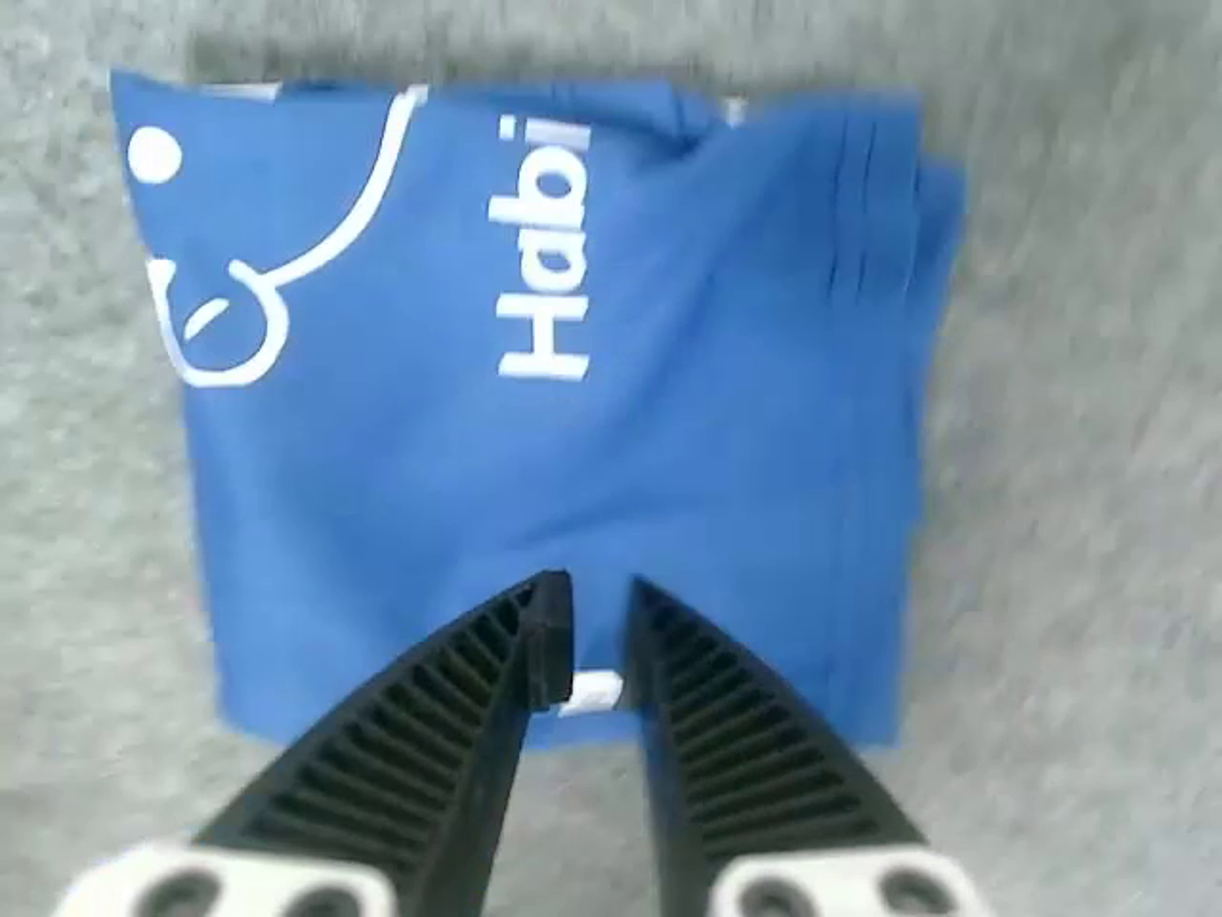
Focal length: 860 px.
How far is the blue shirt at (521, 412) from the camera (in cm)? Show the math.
True size ≈ 17.1 cm
Edge pixels: (184, 407), (919, 420)
Apparent size = √((919 - 184)² + (420 - 407)²) = 735 px
Distance from the camera = focal length × true size / apparent size = 860 × 17.1 / 735 = 20.0 cm
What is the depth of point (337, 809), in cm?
8.4
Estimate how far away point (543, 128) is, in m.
0.175
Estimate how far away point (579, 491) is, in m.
0.205
